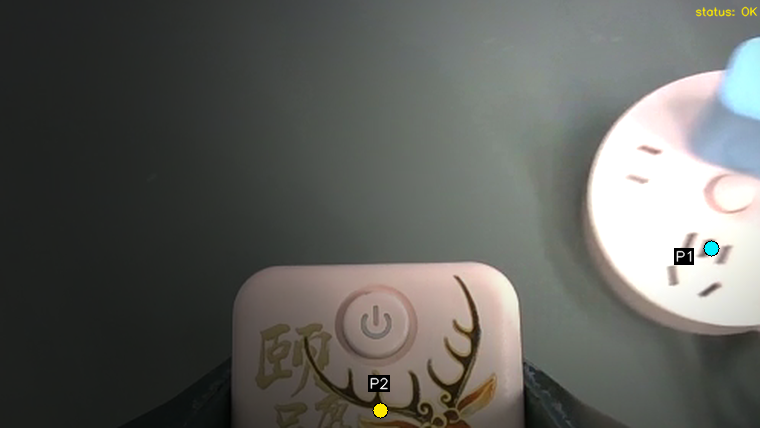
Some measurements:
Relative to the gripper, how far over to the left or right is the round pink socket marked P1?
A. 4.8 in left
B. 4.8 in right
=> B
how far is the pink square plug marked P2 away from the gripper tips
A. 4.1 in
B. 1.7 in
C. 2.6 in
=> B
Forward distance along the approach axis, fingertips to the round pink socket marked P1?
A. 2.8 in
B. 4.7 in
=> A
